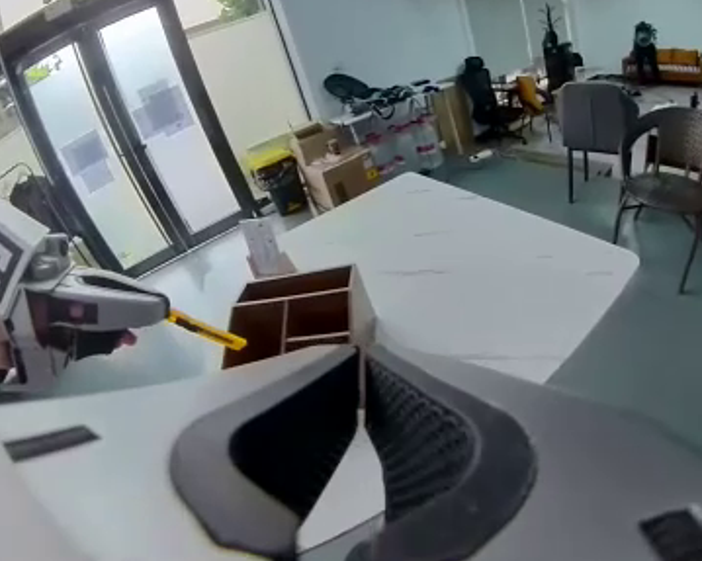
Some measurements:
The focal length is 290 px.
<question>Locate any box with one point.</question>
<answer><292, 309></answer>
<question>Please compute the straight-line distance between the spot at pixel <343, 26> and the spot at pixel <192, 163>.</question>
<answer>Around 207 centimeters</answer>
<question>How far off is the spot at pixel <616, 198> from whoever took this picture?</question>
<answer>Around 157 centimeters</answer>
